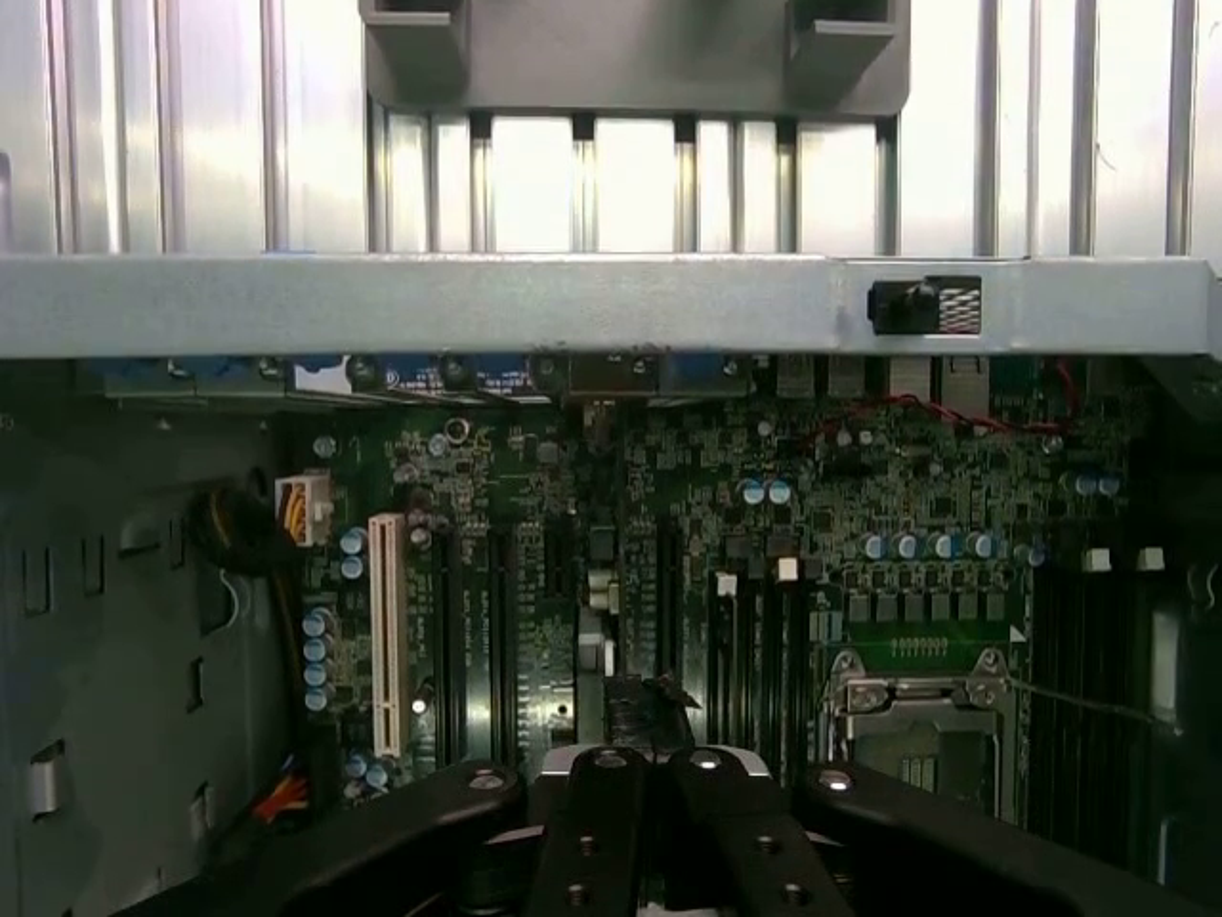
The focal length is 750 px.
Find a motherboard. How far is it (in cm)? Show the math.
Position in the image: (821, 562)
Edges: (303, 570), (1034, 591)
Size in the image = sqrt((1034 - 303)^2 + (591 - 570)^2) = 731 px
Real size: about 27.4 cm
Depth = focal length * real size / size in the image = 750 * 27.4 / 731 = 28.1 cm
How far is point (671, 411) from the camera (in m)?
0.278
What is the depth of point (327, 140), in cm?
28.8
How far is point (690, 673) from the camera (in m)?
0.281
